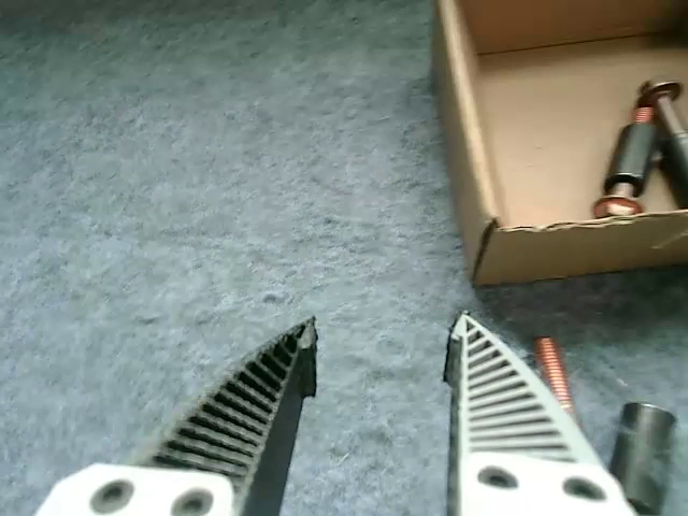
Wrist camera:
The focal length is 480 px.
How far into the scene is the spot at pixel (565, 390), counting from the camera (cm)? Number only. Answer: 18
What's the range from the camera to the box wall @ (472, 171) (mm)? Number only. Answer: 190
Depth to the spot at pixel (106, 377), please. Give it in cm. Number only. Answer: 22
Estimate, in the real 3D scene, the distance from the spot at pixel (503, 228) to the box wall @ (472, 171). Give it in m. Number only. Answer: 0.03
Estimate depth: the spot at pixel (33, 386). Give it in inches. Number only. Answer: 9
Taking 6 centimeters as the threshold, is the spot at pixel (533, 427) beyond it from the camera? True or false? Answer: True
